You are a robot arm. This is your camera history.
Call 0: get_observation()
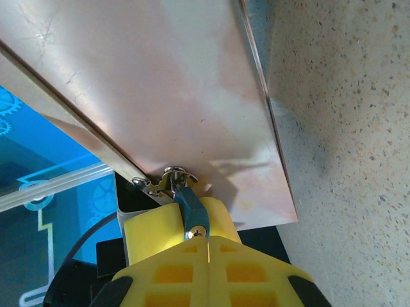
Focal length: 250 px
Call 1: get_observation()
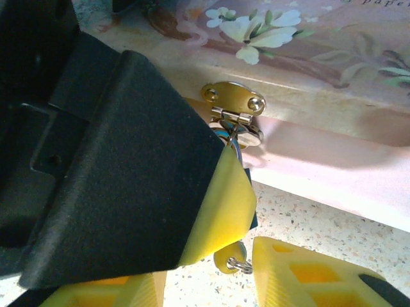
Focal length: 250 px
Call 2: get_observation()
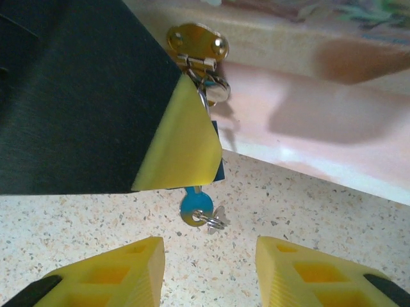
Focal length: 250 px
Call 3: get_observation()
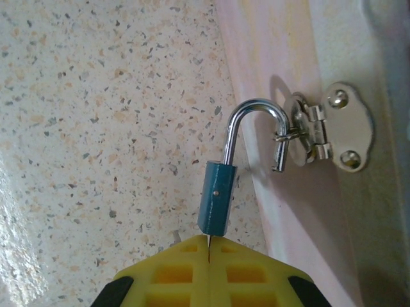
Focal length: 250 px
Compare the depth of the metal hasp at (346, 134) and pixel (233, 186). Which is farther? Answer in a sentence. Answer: Of the metal hasp at (346, 134) and pixel (233, 186), the more distant from the viewpoint is pixel (233, 186).
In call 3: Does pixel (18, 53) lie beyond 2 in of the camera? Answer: Yes
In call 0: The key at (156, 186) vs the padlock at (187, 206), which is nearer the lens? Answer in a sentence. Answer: Of the two, the key at (156, 186) and the padlock at (187, 206), the one nearest the camera is the padlock.
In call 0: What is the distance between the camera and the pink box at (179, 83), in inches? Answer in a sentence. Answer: The depth of the pink box at (179, 83) is 3.5 in.
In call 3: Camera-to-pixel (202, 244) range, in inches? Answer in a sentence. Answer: Pixel (202, 244) has a depth from the camera of 3.2 in.
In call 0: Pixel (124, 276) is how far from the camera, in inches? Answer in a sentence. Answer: The distance from the camera to pixel (124, 276) is 2.6 in.
